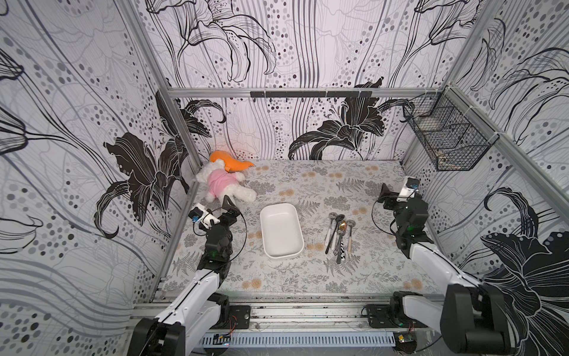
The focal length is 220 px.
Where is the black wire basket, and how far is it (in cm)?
(450, 132), 90.0 cm
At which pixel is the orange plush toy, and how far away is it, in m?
(231, 163), 1.174 m
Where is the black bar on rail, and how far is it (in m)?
(262, 94), 0.927 m
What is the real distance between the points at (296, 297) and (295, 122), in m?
0.783
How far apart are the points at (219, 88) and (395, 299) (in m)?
1.036
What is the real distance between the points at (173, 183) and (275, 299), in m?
0.695
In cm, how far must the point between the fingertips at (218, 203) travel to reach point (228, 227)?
11.2
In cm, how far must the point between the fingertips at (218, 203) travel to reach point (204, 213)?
12.2
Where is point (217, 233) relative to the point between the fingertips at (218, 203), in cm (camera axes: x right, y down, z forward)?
6.1, 6.8, -18.8
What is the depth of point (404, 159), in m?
1.244
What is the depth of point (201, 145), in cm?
118.8
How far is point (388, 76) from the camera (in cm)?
91.2
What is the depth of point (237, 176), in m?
1.094
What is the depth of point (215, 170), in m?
1.076
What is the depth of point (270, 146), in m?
1.195
